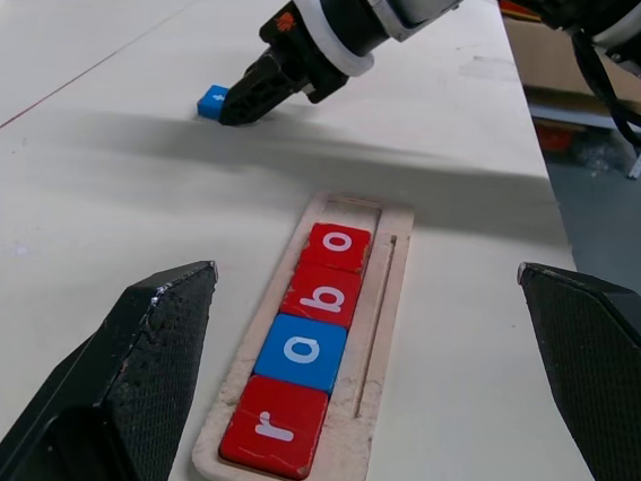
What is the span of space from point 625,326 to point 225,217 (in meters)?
0.218

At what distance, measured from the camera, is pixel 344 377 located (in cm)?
17.8

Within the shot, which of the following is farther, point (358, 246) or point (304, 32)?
point (304, 32)

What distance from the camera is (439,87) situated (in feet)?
1.368

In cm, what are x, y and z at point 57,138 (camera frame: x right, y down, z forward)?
(-18.6, -7.2, 31.7)

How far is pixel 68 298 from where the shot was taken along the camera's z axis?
0.211 m

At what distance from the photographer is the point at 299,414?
0.162 meters

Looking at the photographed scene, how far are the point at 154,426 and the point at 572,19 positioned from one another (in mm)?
276

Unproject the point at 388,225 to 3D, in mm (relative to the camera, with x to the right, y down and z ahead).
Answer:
(39, -9, 255)

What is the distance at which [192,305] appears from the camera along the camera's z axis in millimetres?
88

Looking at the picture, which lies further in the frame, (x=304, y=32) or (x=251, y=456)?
(x=304, y=32)

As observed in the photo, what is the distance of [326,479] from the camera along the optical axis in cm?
15.1

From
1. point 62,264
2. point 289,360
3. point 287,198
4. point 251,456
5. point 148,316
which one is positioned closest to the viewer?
point 148,316

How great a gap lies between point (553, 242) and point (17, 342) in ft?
0.901

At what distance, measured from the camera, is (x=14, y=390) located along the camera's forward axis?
0.176 metres

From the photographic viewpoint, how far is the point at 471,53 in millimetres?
496

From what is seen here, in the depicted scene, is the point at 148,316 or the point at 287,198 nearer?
the point at 148,316

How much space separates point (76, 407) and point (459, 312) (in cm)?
18.5

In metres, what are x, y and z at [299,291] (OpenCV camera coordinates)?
(-0.010, 0.024, 0.207)

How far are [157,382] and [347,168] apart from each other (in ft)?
0.802

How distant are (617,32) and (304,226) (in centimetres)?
19.7

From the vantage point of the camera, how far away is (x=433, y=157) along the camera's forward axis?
31.9 cm

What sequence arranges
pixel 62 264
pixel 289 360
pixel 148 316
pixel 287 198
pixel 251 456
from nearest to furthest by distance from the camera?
pixel 148 316
pixel 251 456
pixel 289 360
pixel 62 264
pixel 287 198
